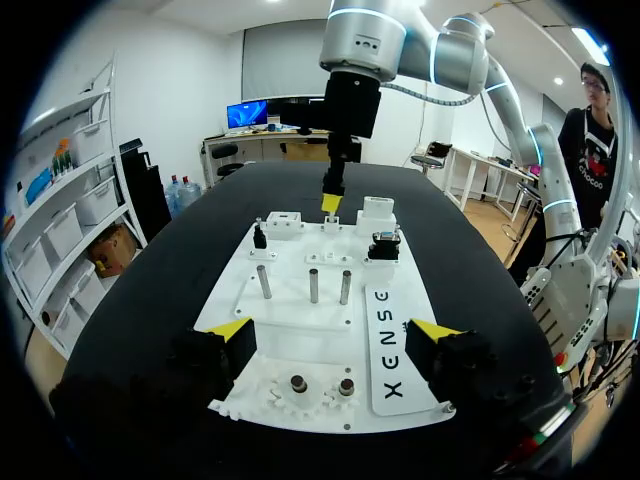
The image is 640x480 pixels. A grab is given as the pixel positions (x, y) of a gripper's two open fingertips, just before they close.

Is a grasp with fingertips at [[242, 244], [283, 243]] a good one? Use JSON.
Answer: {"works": true}

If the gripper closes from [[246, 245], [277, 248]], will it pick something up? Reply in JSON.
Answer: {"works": true}

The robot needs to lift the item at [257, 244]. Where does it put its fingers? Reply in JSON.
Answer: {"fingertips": [[247, 248], [274, 244]]}

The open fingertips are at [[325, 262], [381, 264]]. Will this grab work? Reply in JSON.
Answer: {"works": false, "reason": "misses"}

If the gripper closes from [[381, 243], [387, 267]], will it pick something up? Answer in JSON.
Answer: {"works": true}

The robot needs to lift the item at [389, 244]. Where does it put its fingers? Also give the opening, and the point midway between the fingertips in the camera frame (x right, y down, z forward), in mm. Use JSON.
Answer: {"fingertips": [[352, 253], [411, 254]], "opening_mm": 80, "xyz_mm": [68, 13, 264]}

